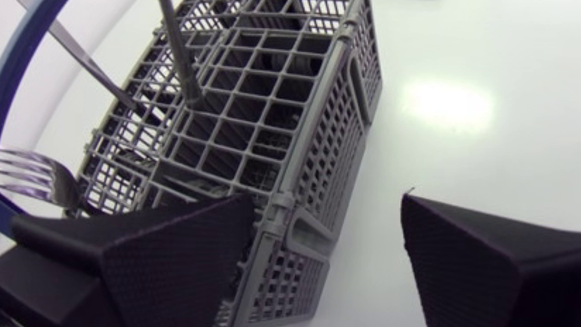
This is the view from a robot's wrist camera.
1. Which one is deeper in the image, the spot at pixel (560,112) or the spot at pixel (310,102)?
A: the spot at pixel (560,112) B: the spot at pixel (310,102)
A
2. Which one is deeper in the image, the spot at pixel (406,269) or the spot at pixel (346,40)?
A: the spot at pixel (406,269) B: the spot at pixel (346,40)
A
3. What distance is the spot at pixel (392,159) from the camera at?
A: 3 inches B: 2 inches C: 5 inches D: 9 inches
D
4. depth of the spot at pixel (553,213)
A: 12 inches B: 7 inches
B
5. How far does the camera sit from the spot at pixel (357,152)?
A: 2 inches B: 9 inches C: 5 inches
B
